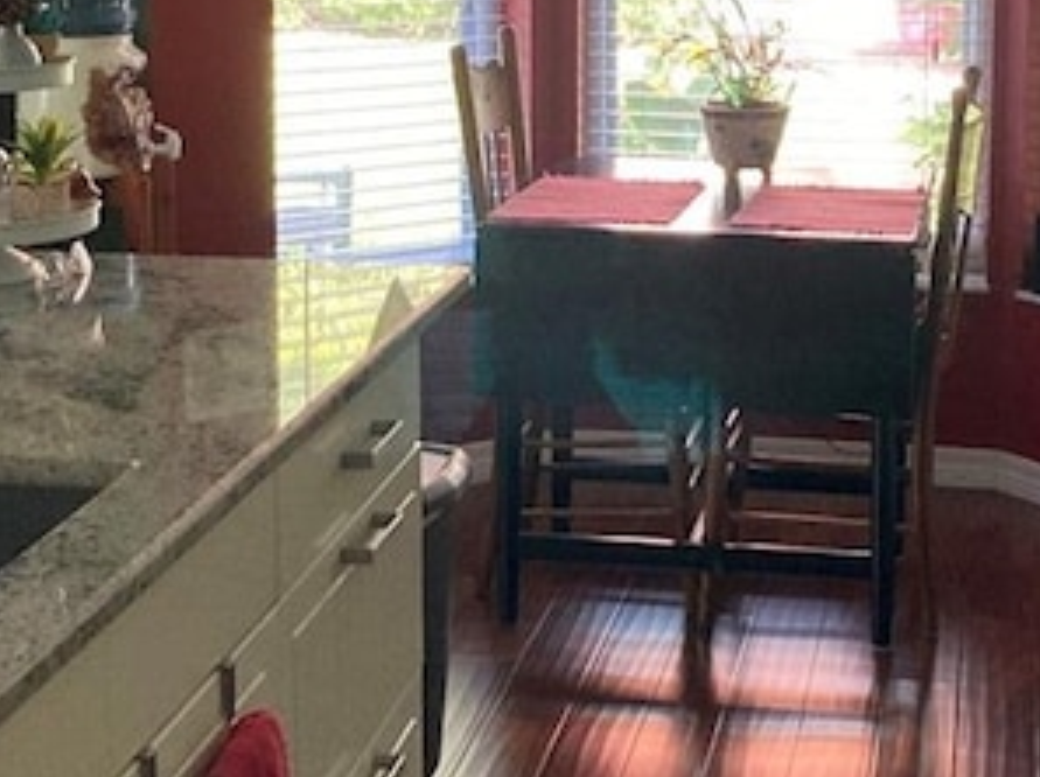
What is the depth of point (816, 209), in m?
4.551
